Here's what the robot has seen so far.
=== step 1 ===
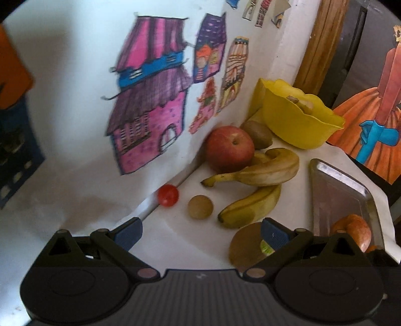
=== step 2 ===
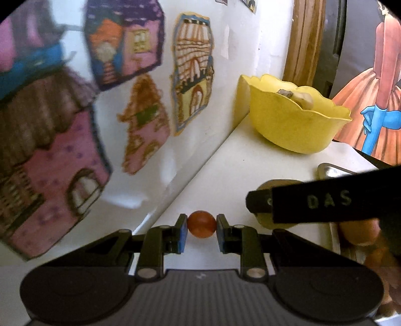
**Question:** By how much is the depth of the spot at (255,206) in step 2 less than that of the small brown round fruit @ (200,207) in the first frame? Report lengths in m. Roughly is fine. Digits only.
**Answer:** 0.06

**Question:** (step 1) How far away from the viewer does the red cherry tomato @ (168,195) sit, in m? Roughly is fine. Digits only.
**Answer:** 0.20

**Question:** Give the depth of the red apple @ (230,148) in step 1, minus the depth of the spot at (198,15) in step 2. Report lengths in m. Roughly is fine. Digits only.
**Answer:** 0.13

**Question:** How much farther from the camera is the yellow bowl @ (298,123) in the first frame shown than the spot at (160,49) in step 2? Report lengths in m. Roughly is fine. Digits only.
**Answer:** 0.22

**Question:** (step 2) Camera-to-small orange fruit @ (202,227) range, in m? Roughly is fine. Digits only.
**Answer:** 0.15

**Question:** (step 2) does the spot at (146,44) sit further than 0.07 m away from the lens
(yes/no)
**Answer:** Yes.

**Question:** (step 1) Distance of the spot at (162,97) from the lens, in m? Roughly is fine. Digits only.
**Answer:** 0.13

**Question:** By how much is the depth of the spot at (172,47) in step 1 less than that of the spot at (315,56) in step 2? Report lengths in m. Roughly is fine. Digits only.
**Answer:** 0.20

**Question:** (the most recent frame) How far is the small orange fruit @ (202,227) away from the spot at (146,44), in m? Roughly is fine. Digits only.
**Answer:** 0.14

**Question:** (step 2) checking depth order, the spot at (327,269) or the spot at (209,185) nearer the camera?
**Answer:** spot at (327,269)

